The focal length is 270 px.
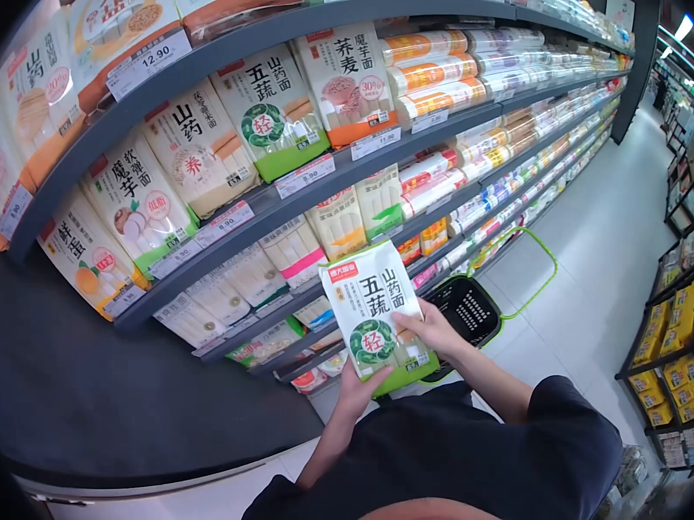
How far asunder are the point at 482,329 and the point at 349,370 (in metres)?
1.196

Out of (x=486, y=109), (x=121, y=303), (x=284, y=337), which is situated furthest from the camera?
(x=284, y=337)

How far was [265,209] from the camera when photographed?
411 mm

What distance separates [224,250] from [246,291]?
0.749ft

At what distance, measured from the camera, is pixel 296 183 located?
1.339ft

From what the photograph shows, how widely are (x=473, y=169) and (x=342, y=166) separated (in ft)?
1.623

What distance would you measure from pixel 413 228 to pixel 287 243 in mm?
350

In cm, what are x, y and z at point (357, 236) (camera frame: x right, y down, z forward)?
(2.7, -5.9, 66.3)

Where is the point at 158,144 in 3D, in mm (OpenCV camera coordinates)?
(-303, -183, 315)

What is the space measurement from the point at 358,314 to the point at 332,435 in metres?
0.224

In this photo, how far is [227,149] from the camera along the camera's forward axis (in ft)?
1.280

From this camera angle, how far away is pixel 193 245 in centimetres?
37.5

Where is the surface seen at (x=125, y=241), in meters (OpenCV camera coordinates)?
(-0.378, -0.031, 0.334)

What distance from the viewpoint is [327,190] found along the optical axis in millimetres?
458

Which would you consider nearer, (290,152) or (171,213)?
(171,213)

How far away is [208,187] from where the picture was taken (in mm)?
405

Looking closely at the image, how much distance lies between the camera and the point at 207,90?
1.040 ft

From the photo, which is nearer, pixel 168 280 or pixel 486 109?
pixel 168 280

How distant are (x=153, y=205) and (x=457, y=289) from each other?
52.61 inches

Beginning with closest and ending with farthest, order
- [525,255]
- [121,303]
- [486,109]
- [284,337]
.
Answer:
1. [121,303]
2. [486,109]
3. [284,337]
4. [525,255]

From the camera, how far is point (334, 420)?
39.3cm

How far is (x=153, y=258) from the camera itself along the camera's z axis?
1.180 feet
